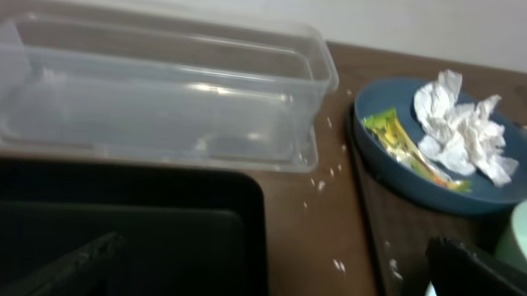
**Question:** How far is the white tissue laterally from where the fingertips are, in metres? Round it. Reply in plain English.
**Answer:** It comes to 0.21 metres right.

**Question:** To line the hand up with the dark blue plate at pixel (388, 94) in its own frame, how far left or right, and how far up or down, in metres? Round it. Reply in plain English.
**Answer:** You'd move 0.14 metres right and 0.06 metres down.

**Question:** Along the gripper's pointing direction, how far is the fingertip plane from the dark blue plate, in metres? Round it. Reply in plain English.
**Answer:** I'd say 0.32 metres.

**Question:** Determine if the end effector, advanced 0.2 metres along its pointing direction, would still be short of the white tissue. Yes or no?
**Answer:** Yes.

